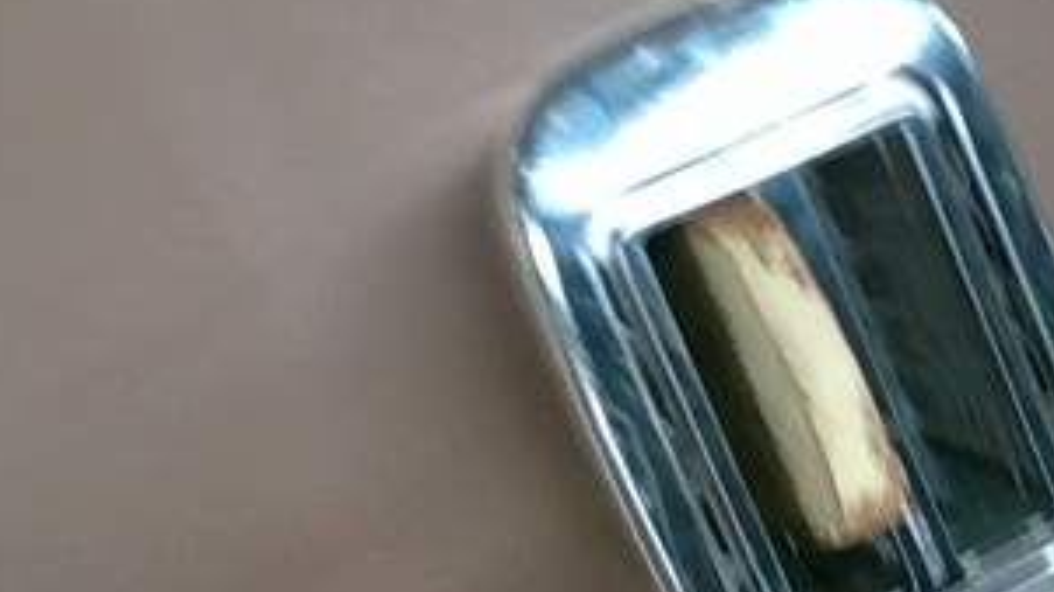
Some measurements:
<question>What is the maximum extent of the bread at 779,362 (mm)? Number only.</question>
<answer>108</answer>
